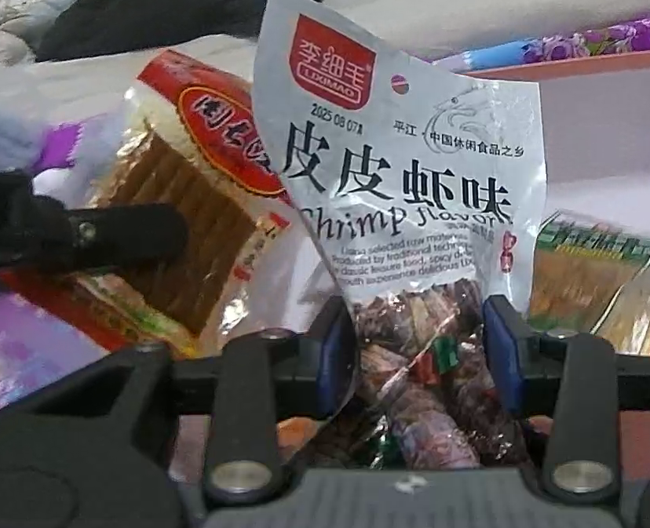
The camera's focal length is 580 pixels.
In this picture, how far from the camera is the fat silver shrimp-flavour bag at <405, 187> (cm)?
14.7
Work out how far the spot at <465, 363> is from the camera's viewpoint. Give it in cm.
12.9
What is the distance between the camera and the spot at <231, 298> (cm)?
19.7
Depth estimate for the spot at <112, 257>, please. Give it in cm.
16.8
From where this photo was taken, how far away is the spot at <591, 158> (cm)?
45.0
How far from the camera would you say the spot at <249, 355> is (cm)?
9.2
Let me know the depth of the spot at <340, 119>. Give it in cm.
14.4
